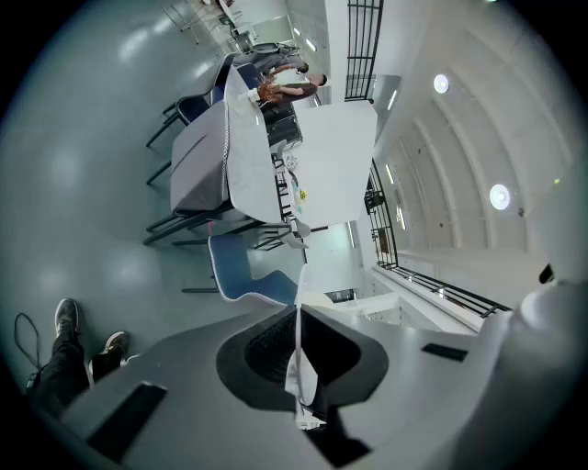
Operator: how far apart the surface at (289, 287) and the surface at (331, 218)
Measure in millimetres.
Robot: ~3024 millimetres
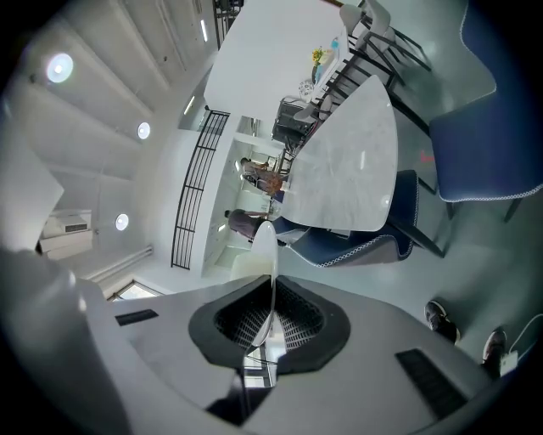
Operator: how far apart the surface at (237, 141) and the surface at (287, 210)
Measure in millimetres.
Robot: ~4718 millimetres
